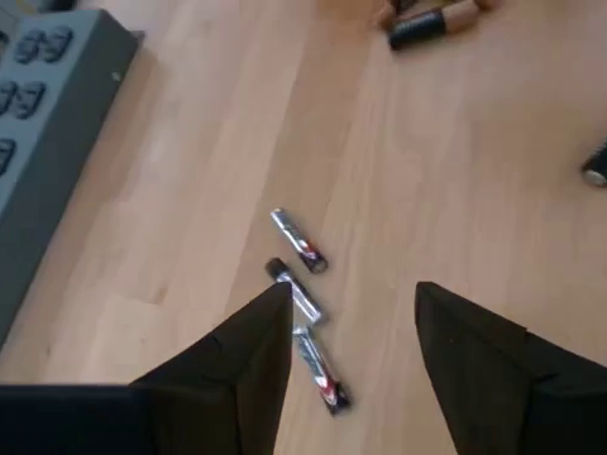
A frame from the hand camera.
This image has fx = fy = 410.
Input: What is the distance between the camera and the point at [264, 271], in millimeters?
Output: 227 millimeters
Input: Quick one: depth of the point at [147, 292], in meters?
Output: 0.26 meters
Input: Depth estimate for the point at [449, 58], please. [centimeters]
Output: 22 centimeters
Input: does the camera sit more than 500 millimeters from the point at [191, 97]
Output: no
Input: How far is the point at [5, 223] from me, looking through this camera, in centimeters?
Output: 29 centimeters
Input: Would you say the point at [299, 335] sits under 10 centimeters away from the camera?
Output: no
